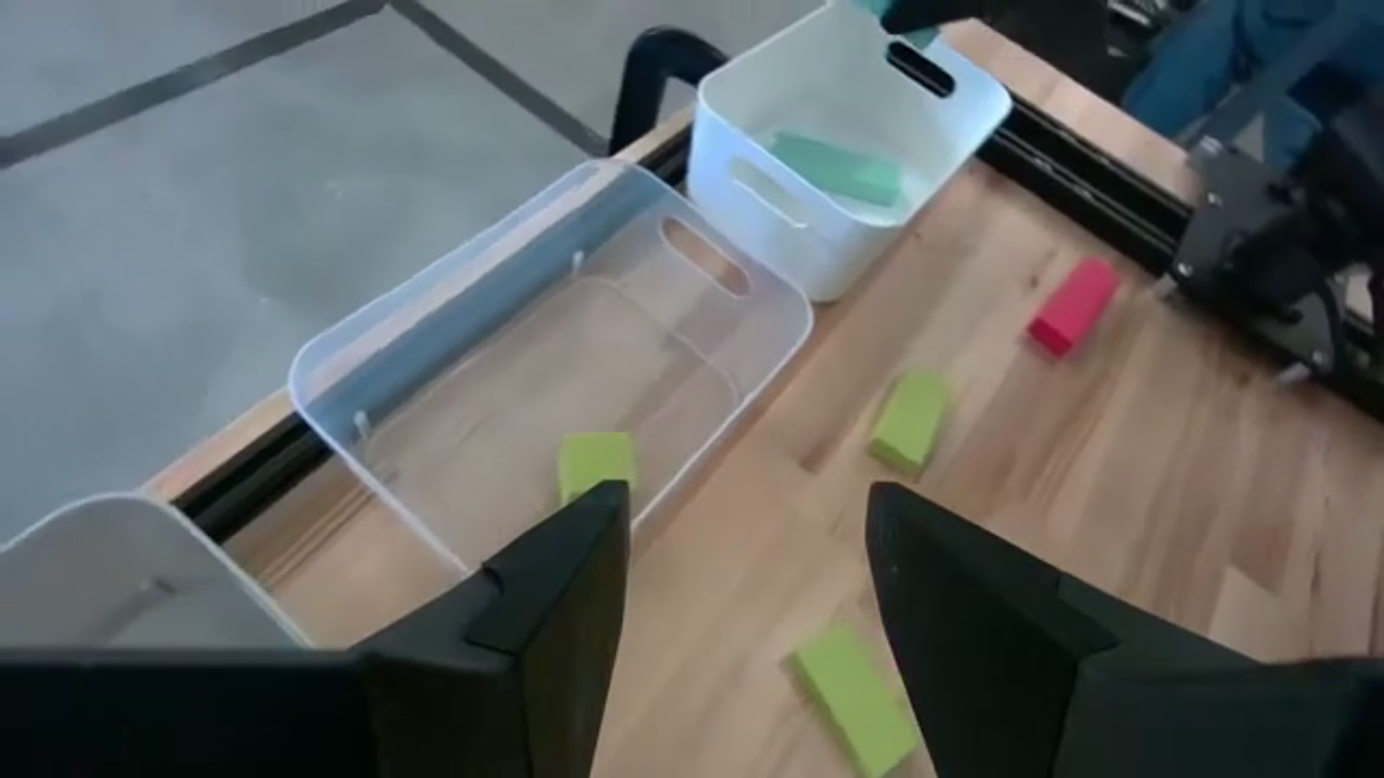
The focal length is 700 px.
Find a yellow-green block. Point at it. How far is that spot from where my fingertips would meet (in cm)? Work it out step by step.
Where the fingertips would meet: at (761, 517), depth ≈ 11.0 cm
Yellow-green block: at (876, 731), depth ≈ 30.0 cm
Forward = object depth - fingertip depth = 30.0 - 11.0 = 19.0 cm
Right of the fingertips ≈ 6.8 cm
Down from the fingertips ≈ 12.6 cm
Distance = sqrt(forward^2 + right^2 + down^2) = sqrt(19.0^2 + 6.8^2 + 12.6^2) = 23.8 cm
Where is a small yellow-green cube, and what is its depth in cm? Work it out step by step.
Position in the image: (915, 403)
Opposite edges: (883, 409), (938, 431)
Size in the image = sqrt((938 - 883)^2 + (431 - 409)^2) = 59 px
Actual size ≈ 3.2 cm
Depth = focal length * actual size / size in the image = 700 * 3.2 / 59 = 38.0 cm
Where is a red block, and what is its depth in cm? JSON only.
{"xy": [1069, 314], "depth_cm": 45.7}
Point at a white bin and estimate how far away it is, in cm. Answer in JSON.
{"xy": [814, 85], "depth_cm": 49.8}
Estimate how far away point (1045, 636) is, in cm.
6.4
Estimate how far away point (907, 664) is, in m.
0.09
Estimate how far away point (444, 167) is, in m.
1.50
